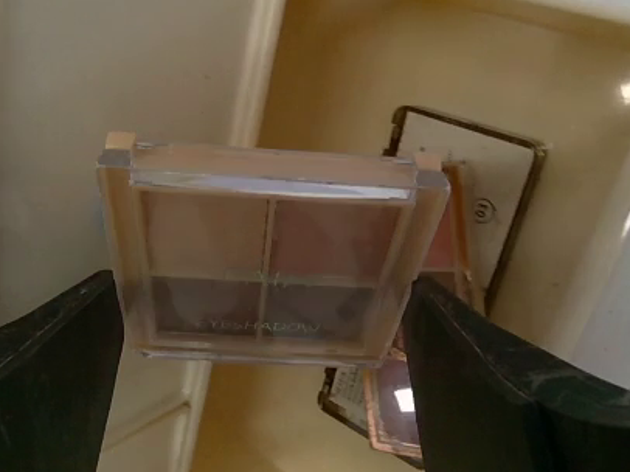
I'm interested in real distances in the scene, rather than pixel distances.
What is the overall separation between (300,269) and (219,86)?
57 millimetres

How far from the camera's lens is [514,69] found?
0.665ft

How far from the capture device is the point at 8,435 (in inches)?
3.36

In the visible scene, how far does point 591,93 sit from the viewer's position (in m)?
0.191

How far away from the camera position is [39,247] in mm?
130

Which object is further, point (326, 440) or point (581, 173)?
point (326, 440)

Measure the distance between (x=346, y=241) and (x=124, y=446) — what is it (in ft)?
0.345

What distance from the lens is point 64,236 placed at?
5.29 inches

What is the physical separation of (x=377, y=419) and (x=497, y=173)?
10.1 centimetres

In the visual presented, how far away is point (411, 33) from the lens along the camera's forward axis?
0.219 metres

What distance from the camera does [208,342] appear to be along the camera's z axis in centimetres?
14.6

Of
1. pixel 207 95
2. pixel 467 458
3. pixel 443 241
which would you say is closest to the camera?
pixel 467 458

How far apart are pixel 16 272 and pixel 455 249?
12.9 cm

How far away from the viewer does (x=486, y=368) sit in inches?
3.49

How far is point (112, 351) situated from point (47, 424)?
0.121ft

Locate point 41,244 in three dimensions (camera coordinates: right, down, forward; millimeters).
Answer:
(-60, 2, 129)

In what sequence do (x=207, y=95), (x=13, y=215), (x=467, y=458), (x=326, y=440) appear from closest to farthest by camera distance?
(x=467, y=458) < (x=13, y=215) < (x=207, y=95) < (x=326, y=440)

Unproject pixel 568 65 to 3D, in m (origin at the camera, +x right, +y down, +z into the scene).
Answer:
(0.080, -0.054, 0.193)

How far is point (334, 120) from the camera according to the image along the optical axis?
0.795ft

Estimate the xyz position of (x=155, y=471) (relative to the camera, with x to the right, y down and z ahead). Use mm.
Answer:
(-53, 78, 201)

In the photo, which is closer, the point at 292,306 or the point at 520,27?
the point at 292,306

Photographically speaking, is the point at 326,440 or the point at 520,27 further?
the point at 326,440

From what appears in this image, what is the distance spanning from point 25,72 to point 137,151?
25 mm
